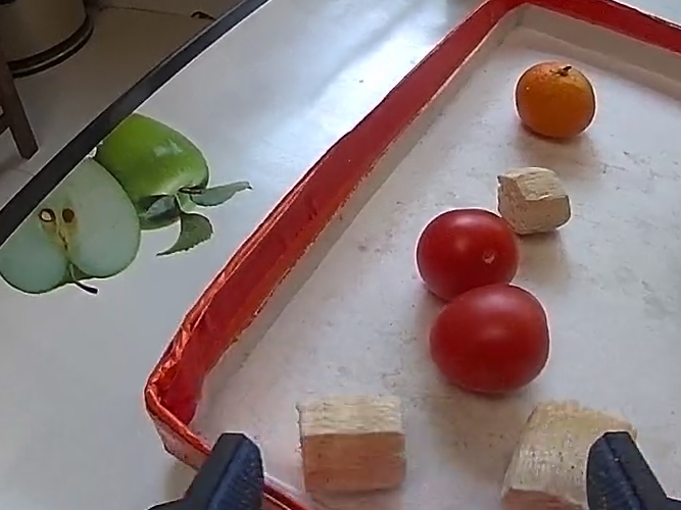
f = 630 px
Input: Turn the image a quarter turn counterclockwise. Which of the beige block at x=350, y=444 or the small beige cube at x=534, y=201 would then be further right?
Output: the beige block
Input: For someone standing in front of the camera and facing it, is the small beige cube at x=534, y=201 to their left or right?
Output: left
Input: A mislabeled point sits on the beige block at x=350, y=444 although it was supposed to mark the small beige cube at x=534, y=201. Is the mistake an offset to the left or right?
Output: left
